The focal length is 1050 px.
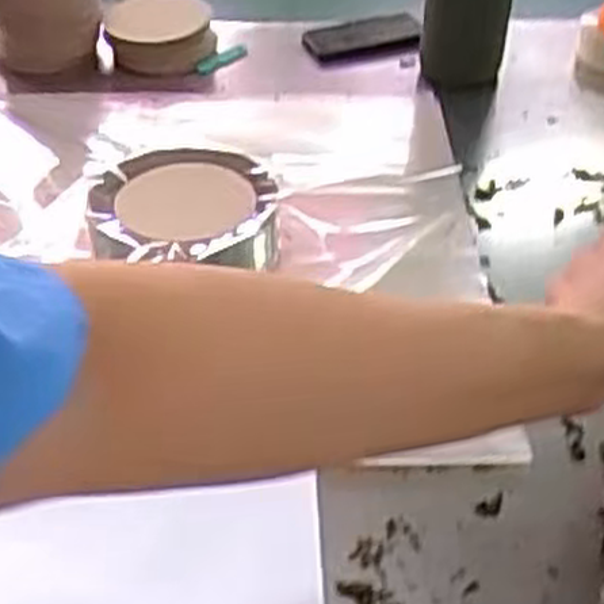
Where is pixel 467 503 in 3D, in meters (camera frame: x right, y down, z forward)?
(0.137, 0.168, 0.884)

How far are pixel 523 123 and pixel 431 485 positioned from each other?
63.8 centimetres

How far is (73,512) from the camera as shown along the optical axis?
0.775m

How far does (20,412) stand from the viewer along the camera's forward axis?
0.896ft

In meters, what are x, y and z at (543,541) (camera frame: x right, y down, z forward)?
(0.187, 0.186, 0.829)

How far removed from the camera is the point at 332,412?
398mm

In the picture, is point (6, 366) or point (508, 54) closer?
point (6, 366)

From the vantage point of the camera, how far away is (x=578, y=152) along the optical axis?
4.188 feet

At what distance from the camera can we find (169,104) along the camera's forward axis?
50.58 inches

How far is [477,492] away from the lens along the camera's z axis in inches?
34.98

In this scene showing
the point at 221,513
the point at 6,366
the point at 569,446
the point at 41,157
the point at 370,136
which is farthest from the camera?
the point at 370,136

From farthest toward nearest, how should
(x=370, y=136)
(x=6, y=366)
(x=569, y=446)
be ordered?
(x=370, y=136) → (x=569, y=446) → (x=6, y=366)

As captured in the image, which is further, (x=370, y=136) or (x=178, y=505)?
(x=370, y=136)

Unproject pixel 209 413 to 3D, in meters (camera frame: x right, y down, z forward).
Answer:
(-0.033, 0.040, 0.374)

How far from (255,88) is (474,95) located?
0.301m

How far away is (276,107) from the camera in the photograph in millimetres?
1373

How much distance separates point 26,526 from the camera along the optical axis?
0.776 meters

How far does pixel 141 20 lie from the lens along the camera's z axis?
61.15 inches

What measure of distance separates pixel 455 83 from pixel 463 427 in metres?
1.085

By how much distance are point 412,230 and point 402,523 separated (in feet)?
1.448

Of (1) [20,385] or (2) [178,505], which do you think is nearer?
(1) [20,385]

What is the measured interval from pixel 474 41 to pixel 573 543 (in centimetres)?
79.7

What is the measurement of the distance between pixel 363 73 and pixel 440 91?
120mm
